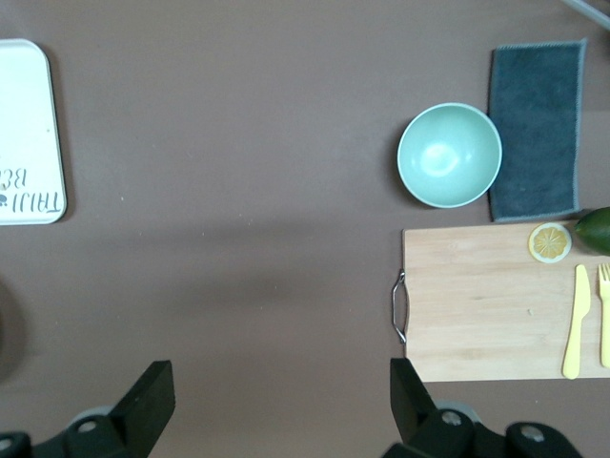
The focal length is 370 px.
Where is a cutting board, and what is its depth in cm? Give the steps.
Position in the image: (490, 319)
Edges: (505, 224), (509, 379)
Apparent span = √((509 - 505)² + (379 - 224)²) = 155 px
Physical span ≈ 23.6 cm
Distance = focal length · physical span / apparent span = 370 · 23.6 / 155 = 56.3 cm
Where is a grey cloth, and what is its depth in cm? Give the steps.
Position in the image: (537, 76)
Edges: (531, 218), (538, 44)
Apparent span = √((538 - 531)² + (218 - 44)²) = 174 px
Physical span ≈ 23.8 cm
Distance = focal length · physical span / apparent span = 370 · 23.8 / 174 = 50.6 cm
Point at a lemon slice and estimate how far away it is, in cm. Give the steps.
Position in the image: (549, 243)
Edges: (528, 242), (571, 242)
Apparent span = 571 - 528 = 43 px
Physical span ≈ 6.0 cm
Distance = focal length · physical span / apparent span = 370 · 6.0 / 43 = 51.6 cm
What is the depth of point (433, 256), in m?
0.534
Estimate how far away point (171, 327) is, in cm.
58.3
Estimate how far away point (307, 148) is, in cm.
53.4
